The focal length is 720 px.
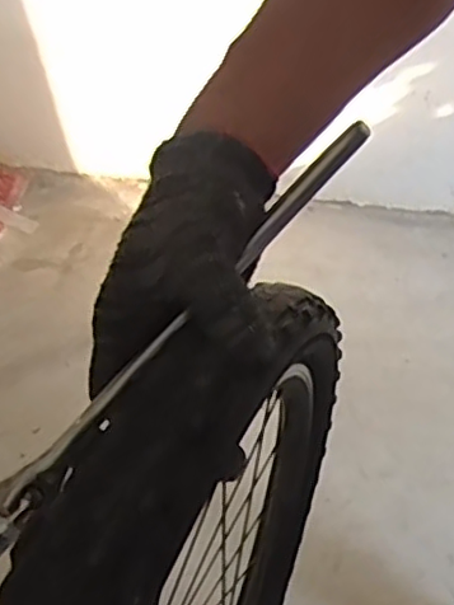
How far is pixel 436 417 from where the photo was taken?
4.510ft

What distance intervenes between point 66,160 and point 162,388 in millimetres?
1802

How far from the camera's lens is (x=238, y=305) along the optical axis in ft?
1.00

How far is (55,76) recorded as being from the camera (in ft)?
5.84

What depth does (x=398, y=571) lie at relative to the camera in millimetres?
1200

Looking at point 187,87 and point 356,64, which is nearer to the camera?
point 356,64

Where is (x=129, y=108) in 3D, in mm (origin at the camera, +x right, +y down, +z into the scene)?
(-240, -469, 1915)

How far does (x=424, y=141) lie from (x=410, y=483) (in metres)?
0.72

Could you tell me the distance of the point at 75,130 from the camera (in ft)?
6.07

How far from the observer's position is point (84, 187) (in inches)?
72.55

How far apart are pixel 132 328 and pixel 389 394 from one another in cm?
114.6

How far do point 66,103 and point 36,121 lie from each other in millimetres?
101

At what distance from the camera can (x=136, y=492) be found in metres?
0.24

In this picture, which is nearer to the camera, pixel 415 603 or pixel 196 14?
pixel 415 603

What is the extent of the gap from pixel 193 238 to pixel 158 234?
0.02 m

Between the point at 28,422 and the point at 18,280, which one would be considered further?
the point at 18,280

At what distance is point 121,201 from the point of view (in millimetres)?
1863

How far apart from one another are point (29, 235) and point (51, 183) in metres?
0.16

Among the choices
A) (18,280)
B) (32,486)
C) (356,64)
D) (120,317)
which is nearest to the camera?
(32,486)

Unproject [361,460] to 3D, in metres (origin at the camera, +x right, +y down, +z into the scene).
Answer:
(0.254, 0.298, 1.326)

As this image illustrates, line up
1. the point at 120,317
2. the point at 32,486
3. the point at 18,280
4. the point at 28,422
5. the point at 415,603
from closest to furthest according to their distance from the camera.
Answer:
the point at 32,486 < the point at 120,317 < the point at 415,603 < the point at 28,422 < the point at 18,280

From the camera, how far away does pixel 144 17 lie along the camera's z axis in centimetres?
180.7

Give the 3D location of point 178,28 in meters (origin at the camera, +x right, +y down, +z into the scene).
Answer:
(-0.111, -0.638, 1.860)
